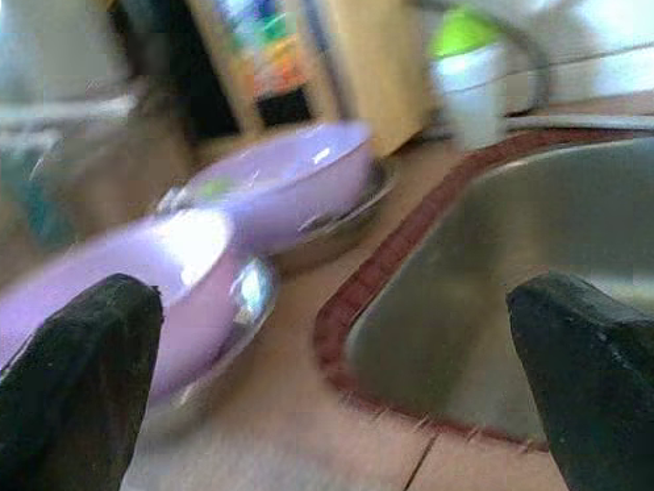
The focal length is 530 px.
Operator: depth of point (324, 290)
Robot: ~33.3cm
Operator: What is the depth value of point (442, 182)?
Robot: ~43.7cm
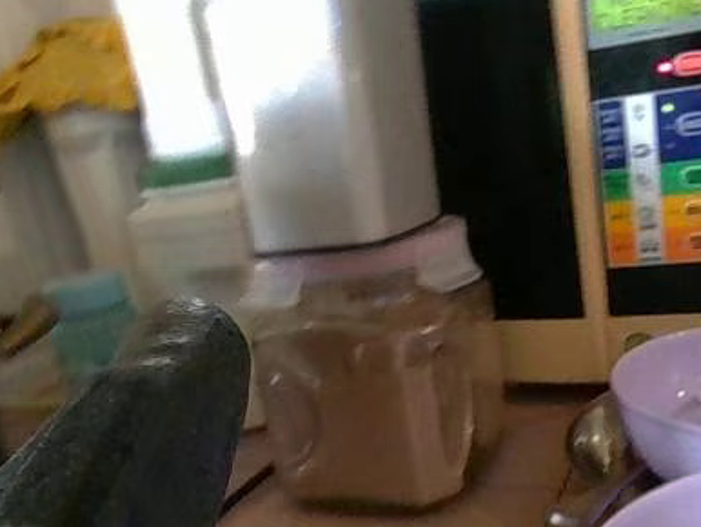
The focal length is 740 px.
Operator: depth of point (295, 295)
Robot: ~37.3cm
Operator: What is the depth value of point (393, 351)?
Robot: ~36.2cm
